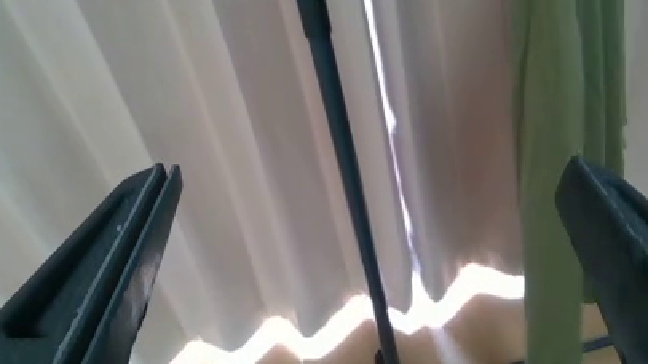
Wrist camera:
Guess how far the surface at x=221, y=310 is from the lens. Answer in cm.
Answer:
107.1 cm
Along the viewing direction, how far away is the surface at x=294, y=320? Answer in cm.
Answer:
108.7 cm
what depth is the surface at x=484, y=157 at
Answer in cm.
Answer:
93.3 cm
Next, the distance between the surface at x=221, y=310 and the surface at x=162, y=120. Answer in cm.
Answer:
43.3 cm
Estimate depth: the surface at x=426, y=245. Answer in cm.
Answer:
103.1 cm
Please report the distance between the lens and the surface at x=10, y=23. Answer in cm.
Answer:
73.7 cm
Please report the distance between the lens and the surface at x=162, y=120. Answer in cm.
Answer:
84.5 cm
